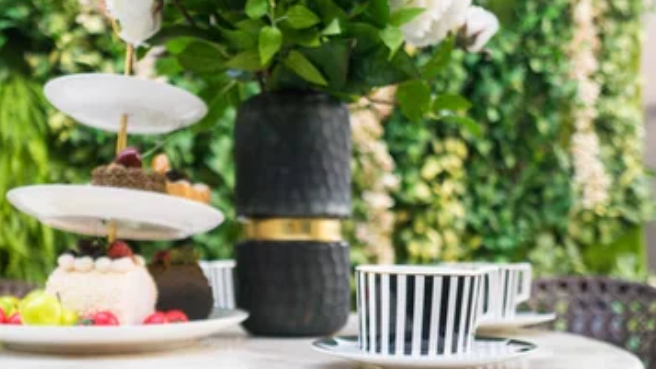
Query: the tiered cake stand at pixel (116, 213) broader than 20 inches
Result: Nope.
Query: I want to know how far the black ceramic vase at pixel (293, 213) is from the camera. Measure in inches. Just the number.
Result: 41
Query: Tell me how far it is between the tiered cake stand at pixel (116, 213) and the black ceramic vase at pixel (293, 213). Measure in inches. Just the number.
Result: 8
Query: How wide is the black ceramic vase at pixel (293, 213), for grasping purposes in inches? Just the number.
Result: 4
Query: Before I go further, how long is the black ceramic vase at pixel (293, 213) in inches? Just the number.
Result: 10
